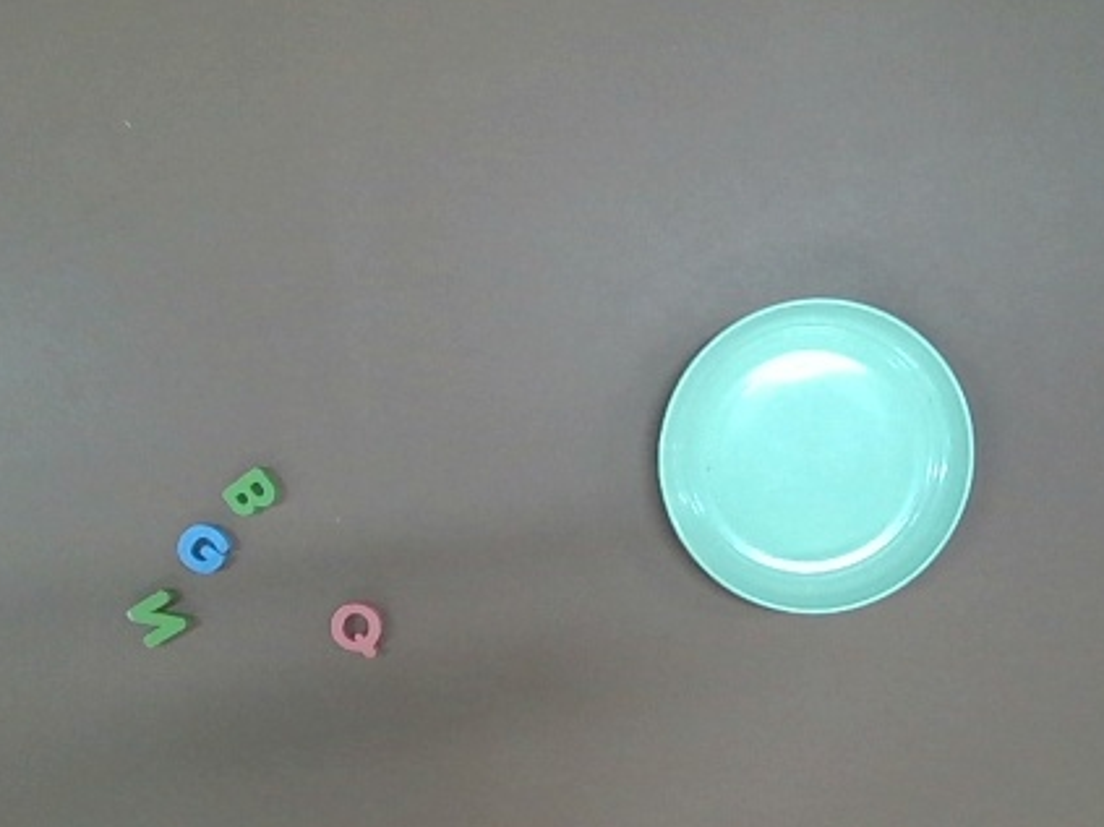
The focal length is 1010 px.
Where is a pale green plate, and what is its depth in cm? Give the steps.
Pixel: (815, 455)
Edges: (659, 456), (972, 456)
Span in pixels = 972 - 659 = 313 px
True span ≈ 19.8 cm
Distance from the camera = focal length * true span / span in pixels = 1010 * 19.8 / 313 = 63.9 cm
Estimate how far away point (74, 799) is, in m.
0.684
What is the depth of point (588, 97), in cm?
63.1
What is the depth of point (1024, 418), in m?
0.654
